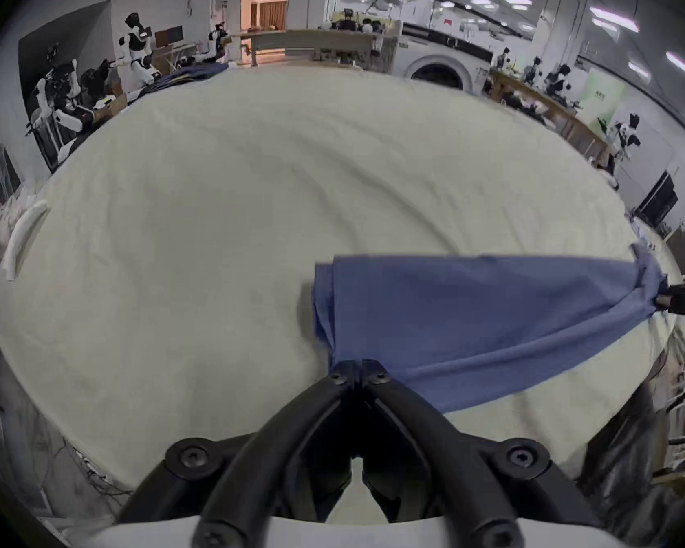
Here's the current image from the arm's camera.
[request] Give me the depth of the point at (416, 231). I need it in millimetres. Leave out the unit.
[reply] 191
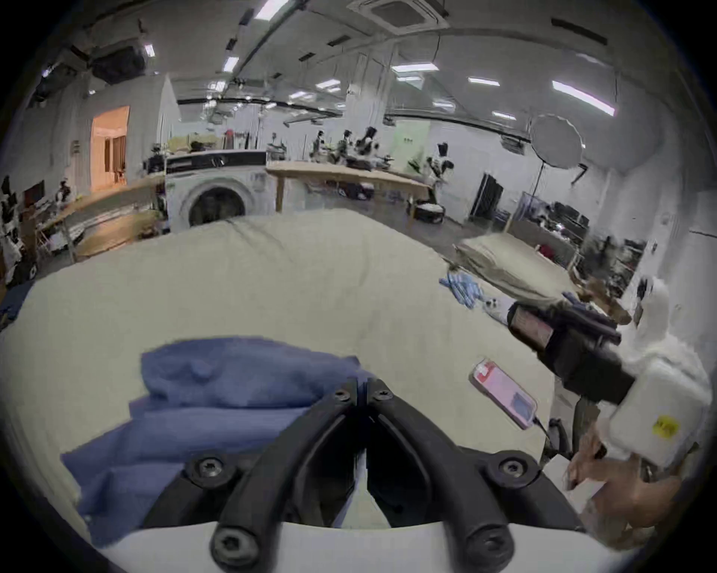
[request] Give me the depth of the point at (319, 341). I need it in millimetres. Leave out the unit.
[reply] 345
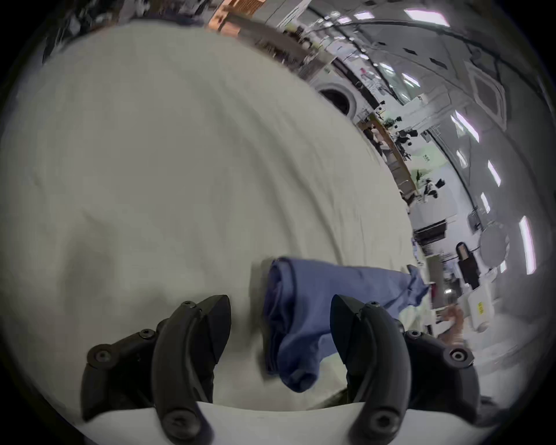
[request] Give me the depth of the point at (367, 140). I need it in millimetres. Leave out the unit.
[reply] 846
